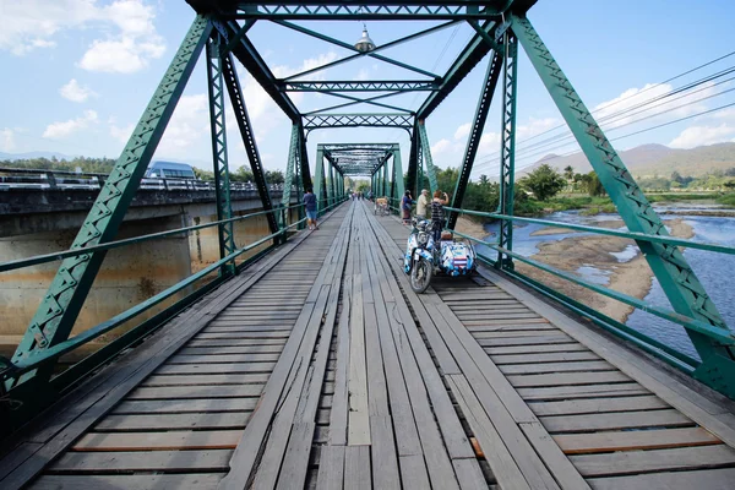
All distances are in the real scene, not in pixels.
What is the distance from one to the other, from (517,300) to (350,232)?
346 inches

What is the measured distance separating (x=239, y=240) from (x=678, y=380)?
109 feet

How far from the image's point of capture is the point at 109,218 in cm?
311

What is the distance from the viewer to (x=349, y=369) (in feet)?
8.87

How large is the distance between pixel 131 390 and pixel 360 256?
18.4 feet

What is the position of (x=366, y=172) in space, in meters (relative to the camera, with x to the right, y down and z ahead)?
(-0.11, -13.41, 60.56)

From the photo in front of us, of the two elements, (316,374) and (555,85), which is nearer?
(316,374)

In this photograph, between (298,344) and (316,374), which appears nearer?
(316,374)

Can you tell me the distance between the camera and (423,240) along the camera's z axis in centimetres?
504

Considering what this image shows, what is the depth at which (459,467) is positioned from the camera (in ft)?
5.68

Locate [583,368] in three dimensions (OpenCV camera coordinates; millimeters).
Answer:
(1749, 996, 2662)

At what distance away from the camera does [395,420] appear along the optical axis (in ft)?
6.84

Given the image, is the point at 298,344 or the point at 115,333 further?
the point at 115,333

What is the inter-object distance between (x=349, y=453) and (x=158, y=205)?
606 inches

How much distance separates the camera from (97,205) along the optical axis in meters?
3.26

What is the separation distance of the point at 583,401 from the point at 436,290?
265 cm

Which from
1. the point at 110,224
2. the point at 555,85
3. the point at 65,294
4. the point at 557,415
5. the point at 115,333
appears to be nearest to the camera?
the point at 557,415

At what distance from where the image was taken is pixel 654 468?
5.58 feet

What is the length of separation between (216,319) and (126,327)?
13438mm

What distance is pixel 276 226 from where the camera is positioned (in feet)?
30.7

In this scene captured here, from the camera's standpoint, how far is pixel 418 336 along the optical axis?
3.31 meters

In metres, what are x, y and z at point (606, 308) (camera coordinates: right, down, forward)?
(9.32, 2.46, 12.81)

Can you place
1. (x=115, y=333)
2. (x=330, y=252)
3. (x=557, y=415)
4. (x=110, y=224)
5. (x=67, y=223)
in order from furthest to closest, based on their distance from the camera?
1. (x=115, y=333)
2. (x=67, y=223)
3. (x=330, y=252)
4. (x=110, y=224)
5. (x=557, y=415)
